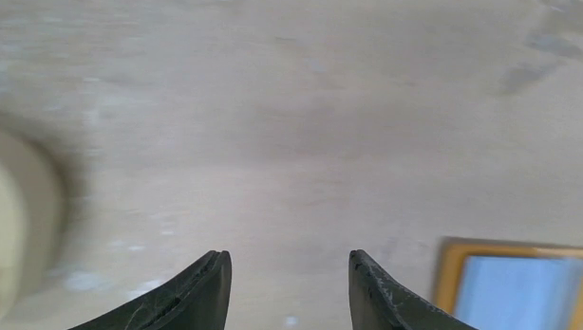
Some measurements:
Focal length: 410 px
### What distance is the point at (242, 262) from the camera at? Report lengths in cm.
23.5

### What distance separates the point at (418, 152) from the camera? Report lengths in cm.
22.6

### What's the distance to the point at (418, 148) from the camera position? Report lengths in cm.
22.6

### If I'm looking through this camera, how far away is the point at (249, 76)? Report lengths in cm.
21.6

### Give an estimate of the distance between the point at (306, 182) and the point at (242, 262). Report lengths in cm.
6.0

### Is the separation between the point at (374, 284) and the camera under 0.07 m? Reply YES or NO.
NO

